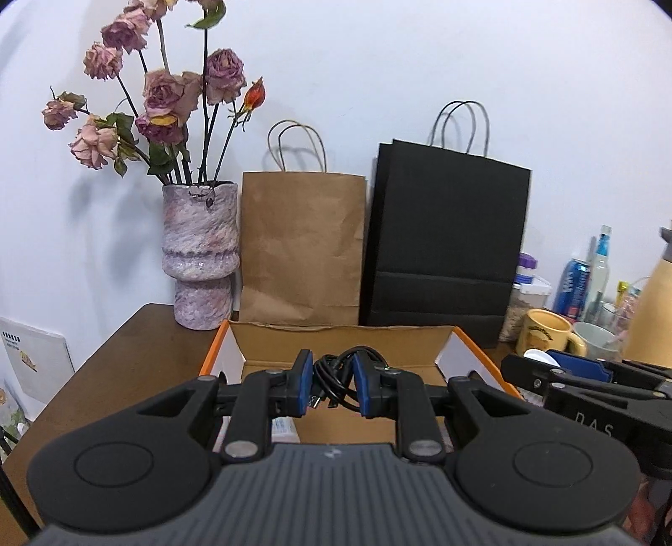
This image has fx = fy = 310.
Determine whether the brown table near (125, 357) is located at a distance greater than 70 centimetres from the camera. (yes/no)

No.

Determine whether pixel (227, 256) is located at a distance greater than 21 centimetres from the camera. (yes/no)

Yes.

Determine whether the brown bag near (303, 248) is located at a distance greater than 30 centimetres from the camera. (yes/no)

Yes.

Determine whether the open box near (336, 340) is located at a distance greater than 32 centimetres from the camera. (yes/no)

Yes.

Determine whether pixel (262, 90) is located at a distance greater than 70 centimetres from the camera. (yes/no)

No.

